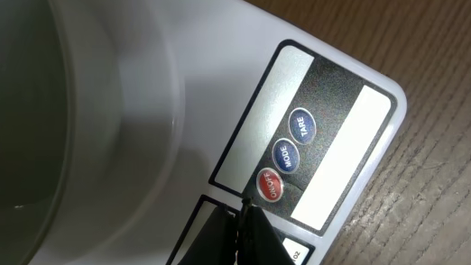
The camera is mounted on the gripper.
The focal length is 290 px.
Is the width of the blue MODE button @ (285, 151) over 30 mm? No
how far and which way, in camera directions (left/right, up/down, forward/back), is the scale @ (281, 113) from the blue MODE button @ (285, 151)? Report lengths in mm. Left by 2 mm / up by 16 mm / back by 2 mm
